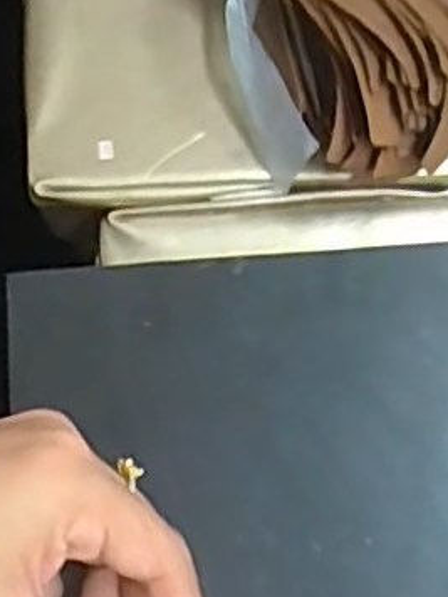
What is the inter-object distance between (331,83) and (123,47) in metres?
0.094

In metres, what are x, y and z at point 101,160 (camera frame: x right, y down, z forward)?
(-0.046, -0.052, 0.374)

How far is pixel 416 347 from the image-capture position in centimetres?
33.2

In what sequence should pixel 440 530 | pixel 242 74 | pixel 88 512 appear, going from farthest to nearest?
pixel 242 74 → pixel 440 530 → pixel 88 512

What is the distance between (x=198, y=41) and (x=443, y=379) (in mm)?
164

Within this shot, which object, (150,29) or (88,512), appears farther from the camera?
(150,29)

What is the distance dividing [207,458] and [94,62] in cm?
16.3

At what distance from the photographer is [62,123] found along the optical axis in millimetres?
377

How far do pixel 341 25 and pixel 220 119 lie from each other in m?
0.063

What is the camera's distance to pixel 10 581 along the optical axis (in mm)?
249

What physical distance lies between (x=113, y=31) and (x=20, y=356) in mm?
140

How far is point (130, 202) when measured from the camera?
37.1 cm

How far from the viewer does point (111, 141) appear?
37.6 cm

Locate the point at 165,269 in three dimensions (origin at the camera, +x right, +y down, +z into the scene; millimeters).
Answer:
(-20, -10, 342)

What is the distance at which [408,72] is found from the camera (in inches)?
12.60

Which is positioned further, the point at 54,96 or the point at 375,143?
the point at 54,96

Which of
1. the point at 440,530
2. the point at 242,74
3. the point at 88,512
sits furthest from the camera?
the point at 242,74

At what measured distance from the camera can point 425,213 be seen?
0.373 metres

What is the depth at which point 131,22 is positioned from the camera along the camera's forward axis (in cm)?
39.4

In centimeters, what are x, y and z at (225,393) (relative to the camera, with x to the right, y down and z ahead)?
(0.1, 3.1, 32.9)

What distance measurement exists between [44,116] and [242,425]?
0.466 feet

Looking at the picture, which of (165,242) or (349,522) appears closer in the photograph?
(349,522)

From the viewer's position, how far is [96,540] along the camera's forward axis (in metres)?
0.254
